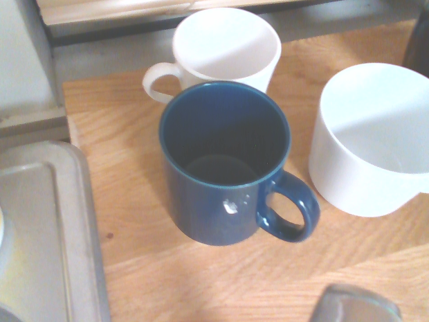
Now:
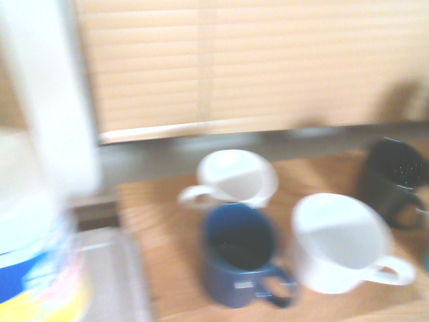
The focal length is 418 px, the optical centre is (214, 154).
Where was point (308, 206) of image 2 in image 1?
[339, 85]
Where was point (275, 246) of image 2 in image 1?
[284, 145]
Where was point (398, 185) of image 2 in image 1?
out of view
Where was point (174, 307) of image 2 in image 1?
[136, 247]
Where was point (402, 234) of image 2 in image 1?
out of view
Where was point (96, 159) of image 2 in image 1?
[32, 52]
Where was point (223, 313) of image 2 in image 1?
[212, 252]
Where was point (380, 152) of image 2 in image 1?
out of view
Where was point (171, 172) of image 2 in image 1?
hidden
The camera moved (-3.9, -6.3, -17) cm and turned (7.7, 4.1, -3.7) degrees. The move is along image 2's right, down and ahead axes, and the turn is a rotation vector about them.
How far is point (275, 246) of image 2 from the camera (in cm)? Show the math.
Match in image 1: (284, 145)
Lens distortion: small
Corrected for the turn = (284, 145) rotated by (-7.7, -4.1, 3.7) degrees = (253, 205)
Parallax in y = 205 - 246 = -41 px
Pixels from centre = 205 - 154 = 51 px
Depth = (focal length * move down - pixels from centre * move ahead) / parallax = (418 * (-6.3) - 51 * (-17)) / (-41) = (-2633.4 - (-867)) / (-41) = -1766.4 / (-41) = 43.1 cm
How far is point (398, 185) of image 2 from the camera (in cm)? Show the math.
Match in image 1: out of view, so can't triangulate
Depth ~ 49.6 cm
